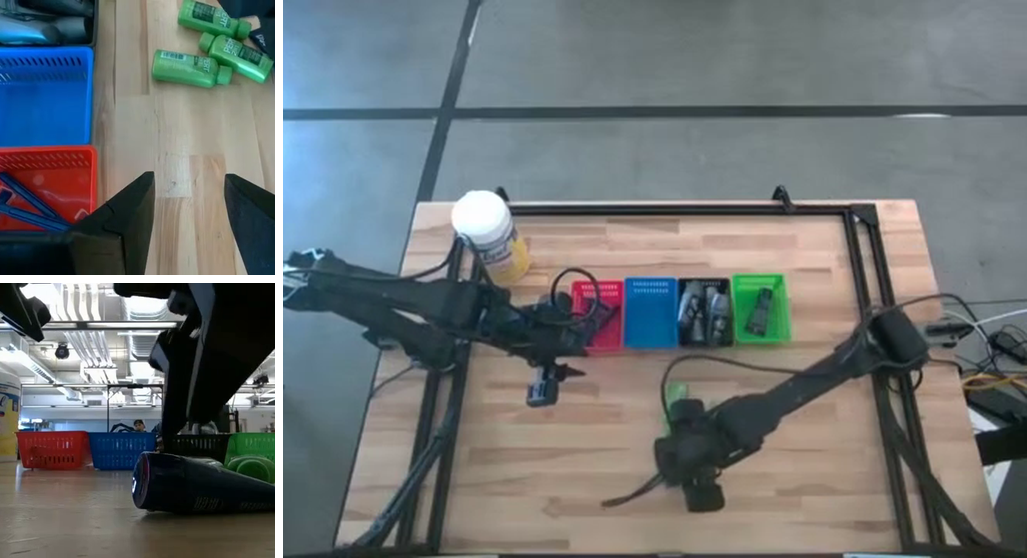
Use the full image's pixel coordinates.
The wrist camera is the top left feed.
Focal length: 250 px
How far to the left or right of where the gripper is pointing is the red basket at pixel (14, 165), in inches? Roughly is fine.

7 in to the left, approximately.

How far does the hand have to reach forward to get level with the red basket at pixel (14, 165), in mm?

That'd be 140 mm.

